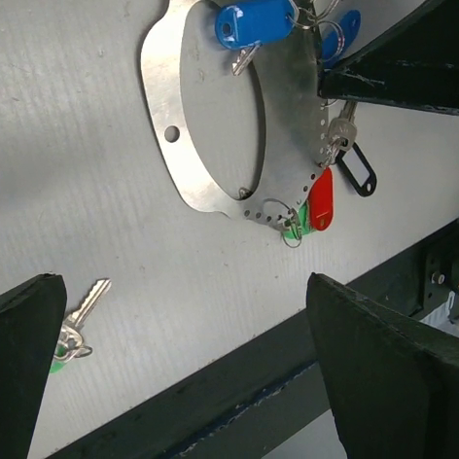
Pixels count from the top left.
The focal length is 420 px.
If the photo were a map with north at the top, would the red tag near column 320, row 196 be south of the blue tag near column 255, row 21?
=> yes
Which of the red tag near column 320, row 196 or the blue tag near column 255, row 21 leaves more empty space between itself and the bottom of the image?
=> the blue tag
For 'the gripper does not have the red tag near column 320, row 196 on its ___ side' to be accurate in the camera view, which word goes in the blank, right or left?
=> left
